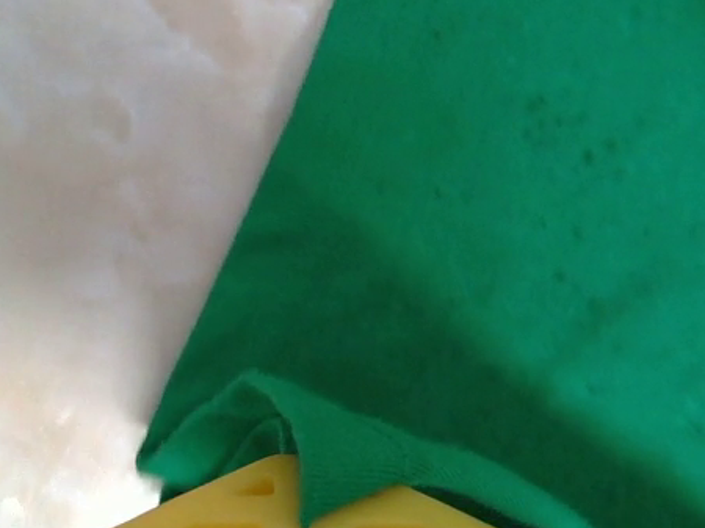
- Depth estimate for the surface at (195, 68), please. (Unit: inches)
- 5.1 inches
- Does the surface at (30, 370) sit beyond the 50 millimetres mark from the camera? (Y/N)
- Y
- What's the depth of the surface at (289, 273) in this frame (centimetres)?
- 13.7 centimetres
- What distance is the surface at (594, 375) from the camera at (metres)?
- 0.154 metres
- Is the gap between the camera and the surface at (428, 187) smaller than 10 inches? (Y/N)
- Y
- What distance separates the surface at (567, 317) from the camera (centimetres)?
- 15.2 centimetres
